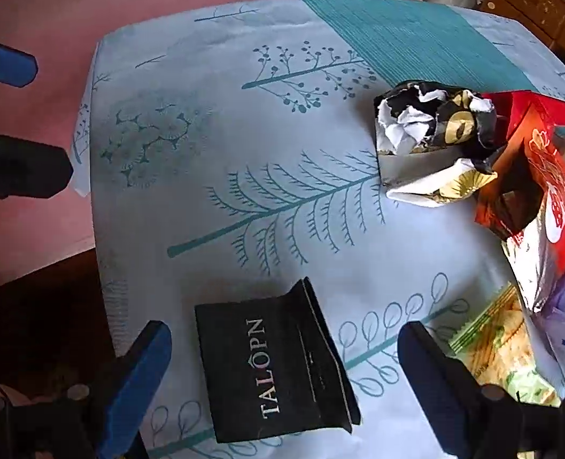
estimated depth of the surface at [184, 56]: 22.5 cm
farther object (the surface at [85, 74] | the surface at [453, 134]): the surface at [85, 74]
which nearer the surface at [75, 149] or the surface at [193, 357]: the surface at [193, 357]
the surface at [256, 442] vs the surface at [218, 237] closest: the surface at [256, 442]
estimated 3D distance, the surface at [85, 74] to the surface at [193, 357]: 49.8 cm
